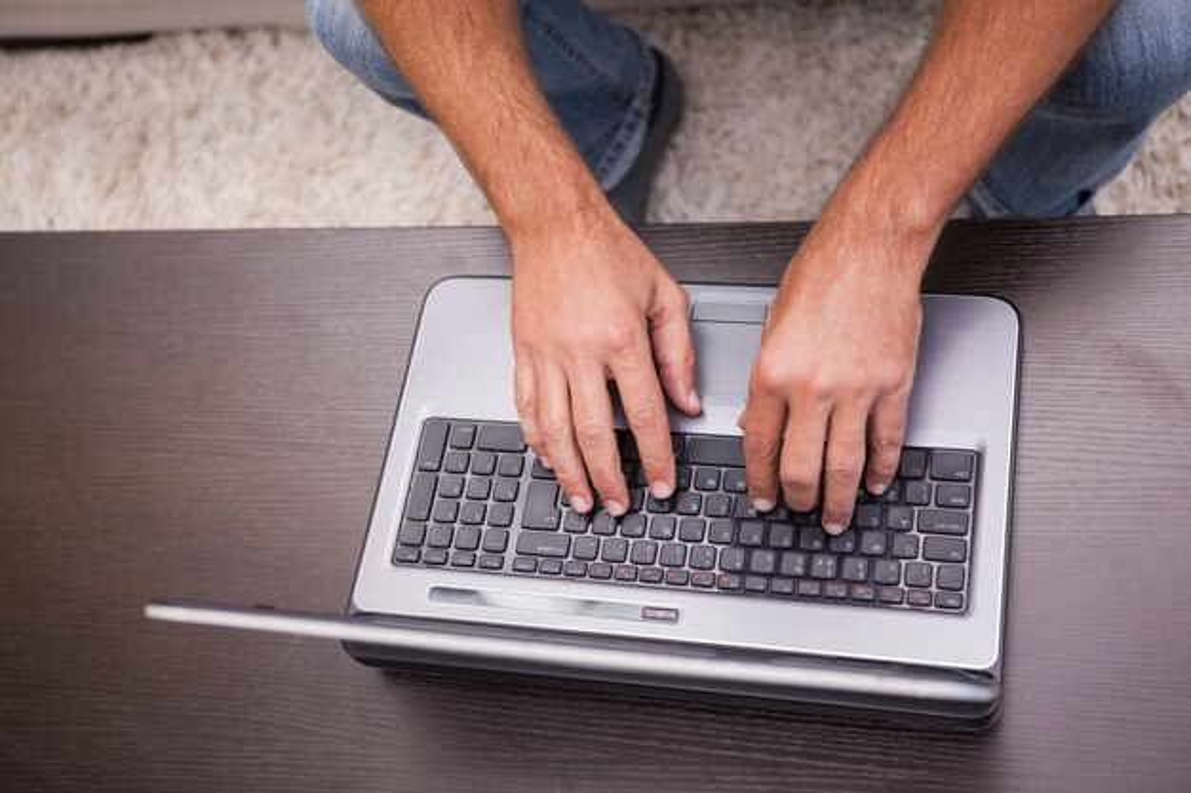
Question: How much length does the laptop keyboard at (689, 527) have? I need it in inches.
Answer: 13.4

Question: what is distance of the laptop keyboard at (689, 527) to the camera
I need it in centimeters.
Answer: 101.7

